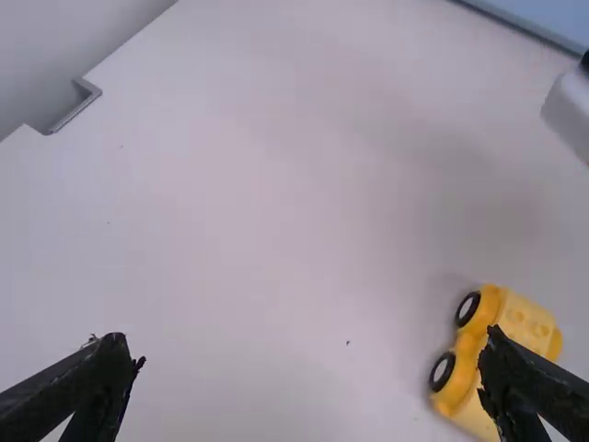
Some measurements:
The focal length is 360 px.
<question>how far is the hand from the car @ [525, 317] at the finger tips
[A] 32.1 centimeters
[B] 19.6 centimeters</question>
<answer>[B]</answer>
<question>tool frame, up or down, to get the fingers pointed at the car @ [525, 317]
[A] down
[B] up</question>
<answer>[A]</answer>
